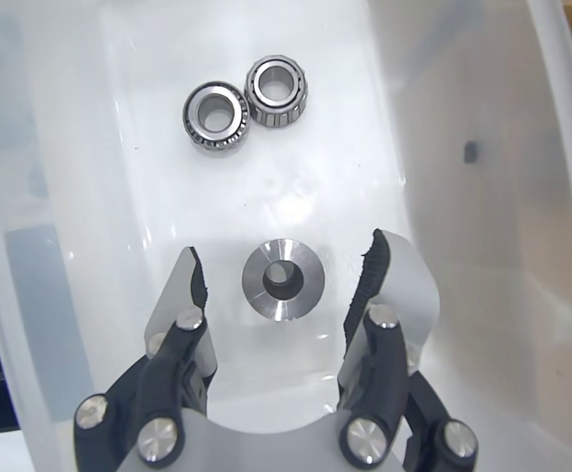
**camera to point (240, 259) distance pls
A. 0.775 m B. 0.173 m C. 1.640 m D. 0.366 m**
B

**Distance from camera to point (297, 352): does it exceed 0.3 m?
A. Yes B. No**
B

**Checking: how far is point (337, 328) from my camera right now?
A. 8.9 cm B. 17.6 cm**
B

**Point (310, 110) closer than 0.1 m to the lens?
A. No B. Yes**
A

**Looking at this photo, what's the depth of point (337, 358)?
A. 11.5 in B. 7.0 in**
B

